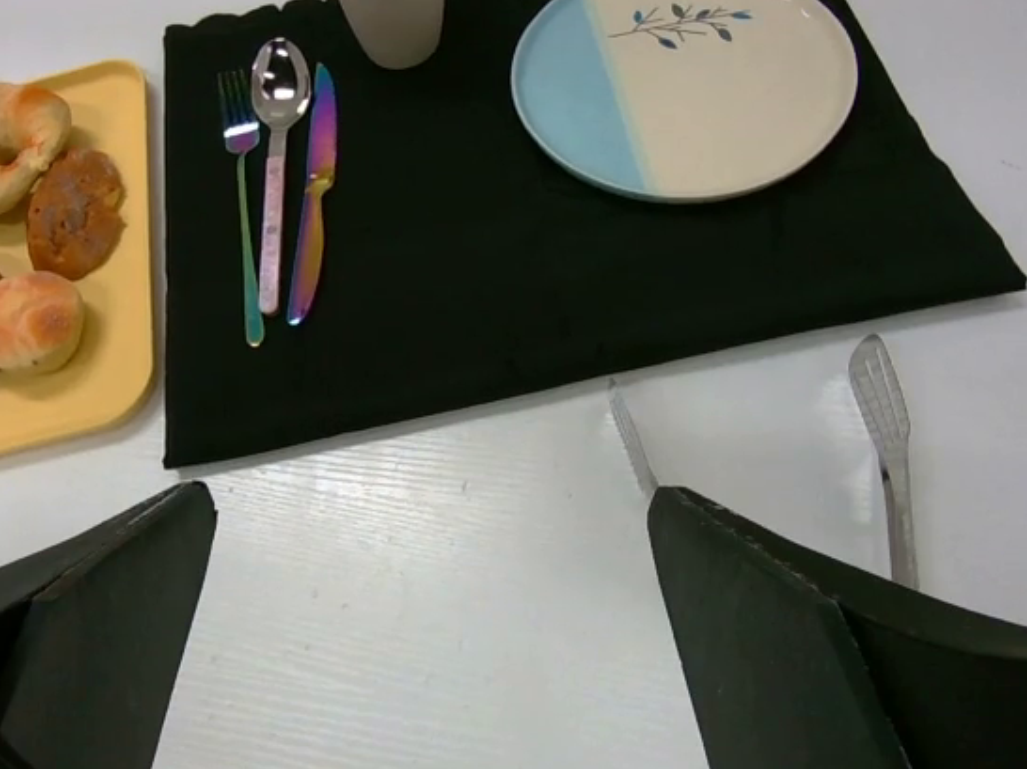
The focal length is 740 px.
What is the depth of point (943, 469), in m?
0.354
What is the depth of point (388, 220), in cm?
45.7
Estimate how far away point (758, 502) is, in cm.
36.0
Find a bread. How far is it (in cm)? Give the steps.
Pixel: (23, 320)
Opposite edges: (25, 273), (25, 375)
Span in pixels = 375 - 273 = 102 px
Physical span ~ 6.1 cm
Distance from the camera = focal length * physical span / span in pixels = 740 * 6.1 / 102 = 44.3 cm
